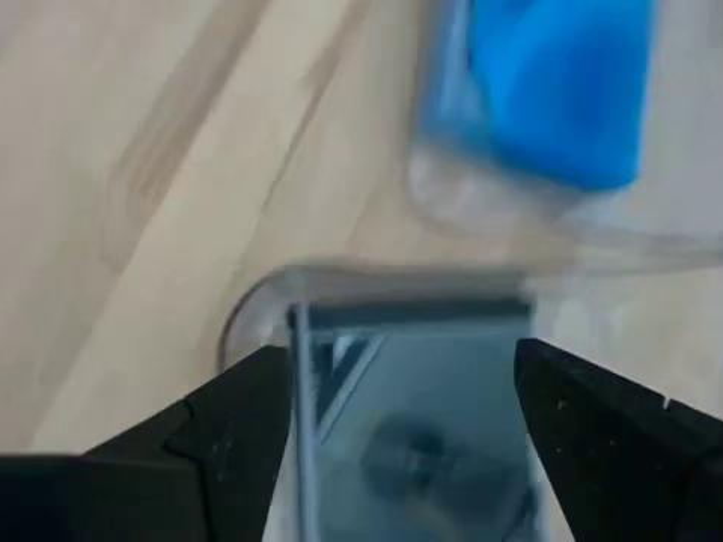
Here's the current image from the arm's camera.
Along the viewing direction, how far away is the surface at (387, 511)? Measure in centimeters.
25.8cm
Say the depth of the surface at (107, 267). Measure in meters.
0.238m
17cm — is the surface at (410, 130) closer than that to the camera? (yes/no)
no
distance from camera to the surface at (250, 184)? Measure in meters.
0.263m
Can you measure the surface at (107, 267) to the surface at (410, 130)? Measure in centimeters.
18.4cm
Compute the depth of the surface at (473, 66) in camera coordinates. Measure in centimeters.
27.6cm
